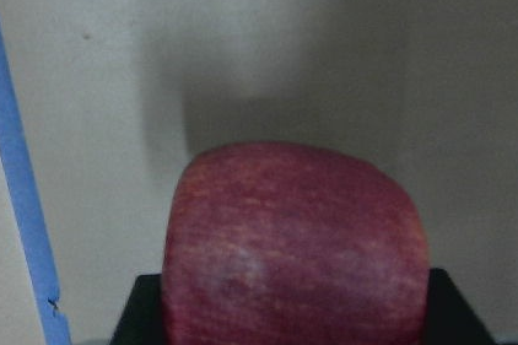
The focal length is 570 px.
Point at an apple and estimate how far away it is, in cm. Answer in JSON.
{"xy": [296, 265], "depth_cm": 12.9}
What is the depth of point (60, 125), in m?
0.19
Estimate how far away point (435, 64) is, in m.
0.18
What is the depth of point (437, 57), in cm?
17.6
